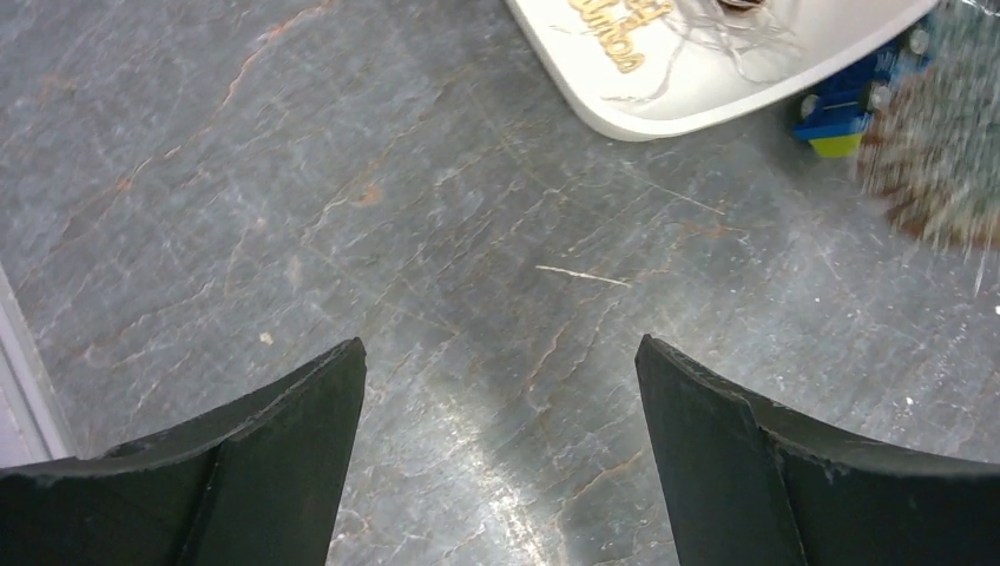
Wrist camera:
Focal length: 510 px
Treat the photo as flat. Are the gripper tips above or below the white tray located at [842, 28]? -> below
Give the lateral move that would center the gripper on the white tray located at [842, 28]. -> right: 253 mm
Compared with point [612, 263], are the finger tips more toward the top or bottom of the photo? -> bottom
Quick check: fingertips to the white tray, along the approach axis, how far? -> around 306 mm
